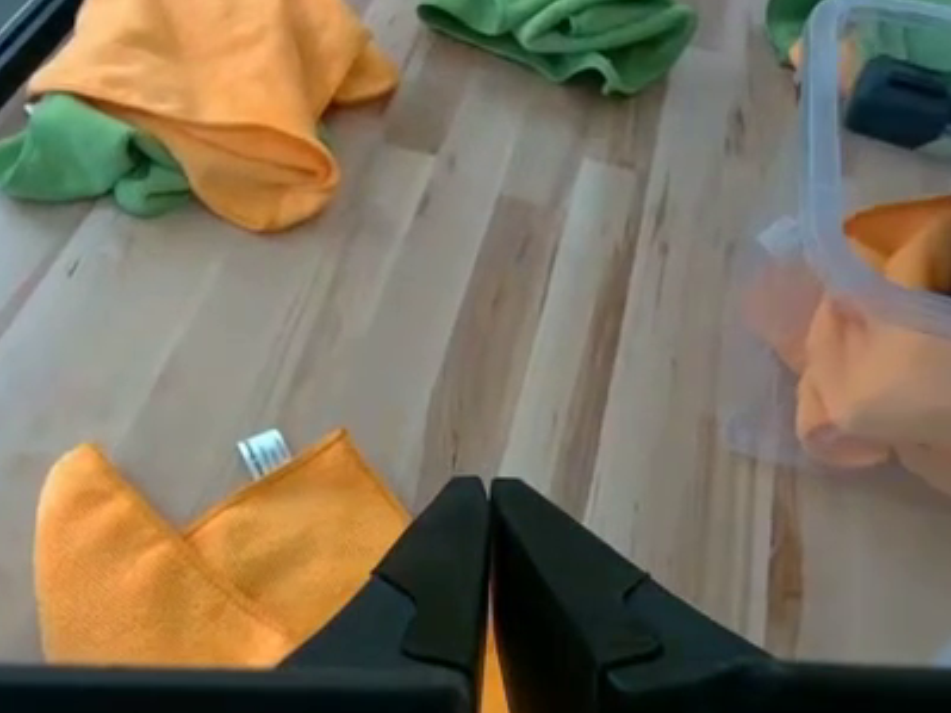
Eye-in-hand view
Any idea how wide the green towel at column 79, row 158 is?
Answer: 2in
What's the biggest dimension of the green towel at column 79, row 158?
A. 4in B. 2in C. 1in
Answer: A
How far is it from the green cloth at column 556, row 8 over to the green towel at column 79, row 158?
A. 6in B. 3in C. 12in D. 25in
Answer: C
What's farther from the viewpoint: the orange cloth at column 218, row 46 or the white label at column 265, row 451?
A. the white label B. the orange cloth
Answer: B
